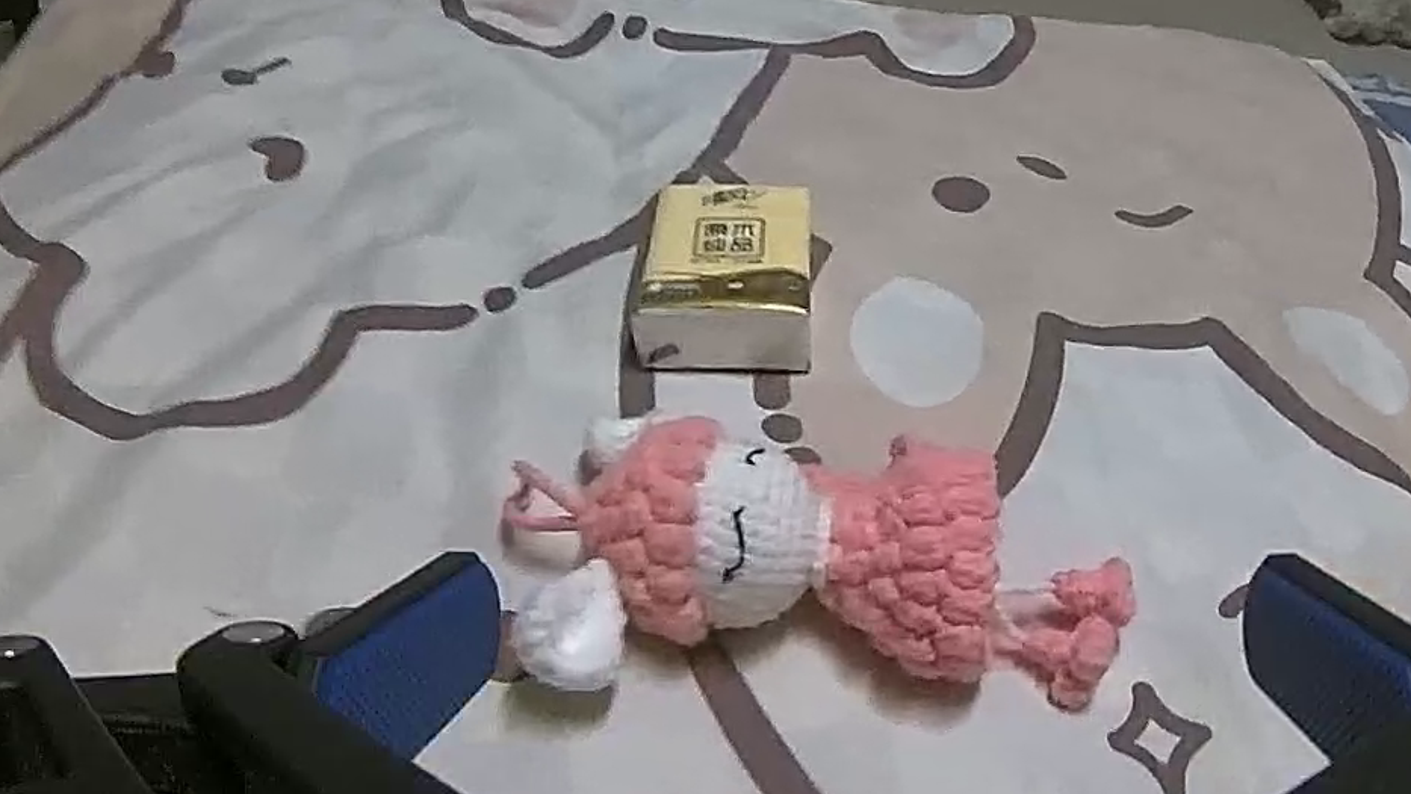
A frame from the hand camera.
Am I right that the gold box at pixel (726, 251) is wider than 4.5 inches?

No

Determine whether the pink doll or the cartoon bedspread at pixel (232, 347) is closer to the camera. Reply in plain English.

That would be the pink doll.

Depth to the gold box at pixel (726, 251), please. Reply in plain English.

Roughly 14.0 inches from the viewpoint.

